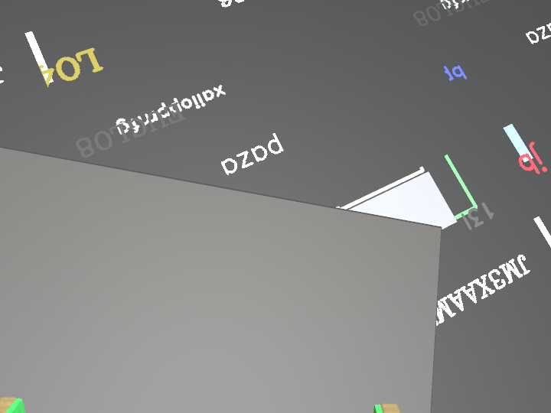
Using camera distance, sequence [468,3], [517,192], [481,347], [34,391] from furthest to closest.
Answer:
[468,3], [517,192], [481,347], [34,391]

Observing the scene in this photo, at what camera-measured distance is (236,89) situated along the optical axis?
0.696 feet

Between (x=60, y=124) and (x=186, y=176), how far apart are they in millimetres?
65

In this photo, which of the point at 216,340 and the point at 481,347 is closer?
the point at 216,340

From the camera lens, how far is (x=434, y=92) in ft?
0.74

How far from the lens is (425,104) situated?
22.3 cm

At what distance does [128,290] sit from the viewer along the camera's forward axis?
145 millimetres

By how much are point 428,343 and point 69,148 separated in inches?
6.98

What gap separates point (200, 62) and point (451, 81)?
0.14 metres

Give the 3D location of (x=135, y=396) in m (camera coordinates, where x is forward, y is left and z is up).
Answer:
(0.138, 0.046, -0.063)

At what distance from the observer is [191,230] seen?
0.501 ft

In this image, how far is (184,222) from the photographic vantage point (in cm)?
15.3

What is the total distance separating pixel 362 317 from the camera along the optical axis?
15.3 centimetres

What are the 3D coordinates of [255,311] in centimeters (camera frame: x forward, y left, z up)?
(14.9, 0.7, -3.8)

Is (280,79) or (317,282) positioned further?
(280,79)

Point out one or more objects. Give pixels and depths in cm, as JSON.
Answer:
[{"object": "box", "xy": [206, 297], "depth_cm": 14.8}]

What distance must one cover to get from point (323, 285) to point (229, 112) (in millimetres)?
103

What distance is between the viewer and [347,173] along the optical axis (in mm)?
209
